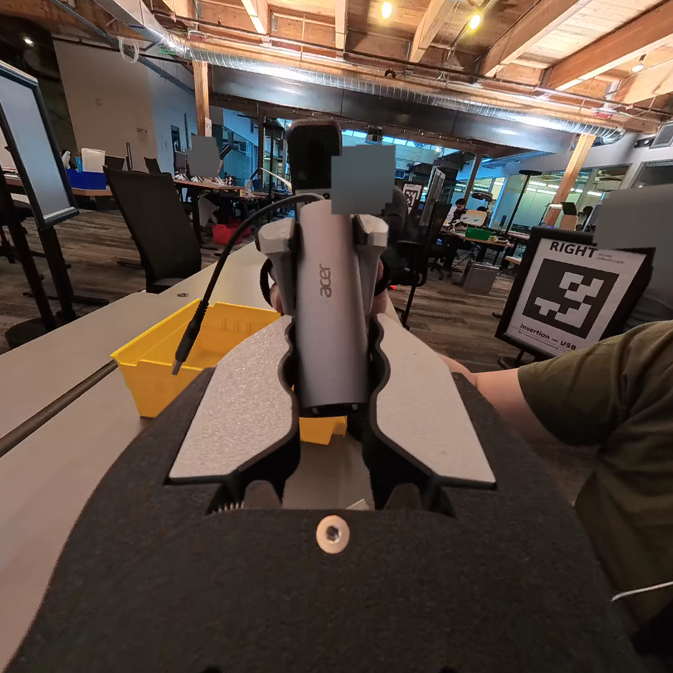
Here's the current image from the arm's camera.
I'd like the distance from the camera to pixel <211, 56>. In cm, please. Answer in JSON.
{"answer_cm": 459}

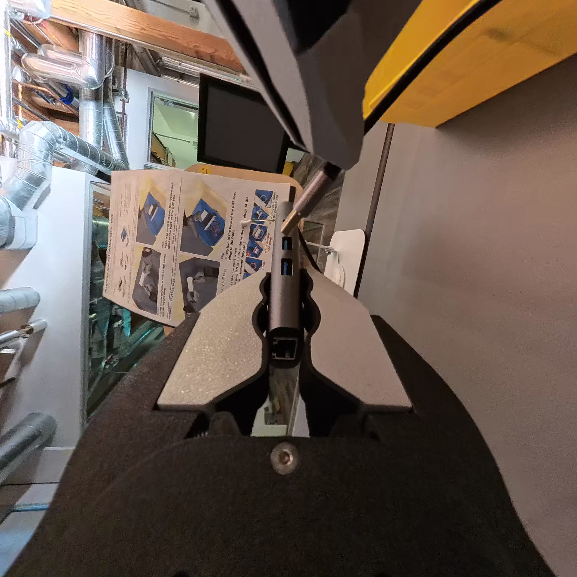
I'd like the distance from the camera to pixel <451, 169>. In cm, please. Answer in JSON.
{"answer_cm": 27}

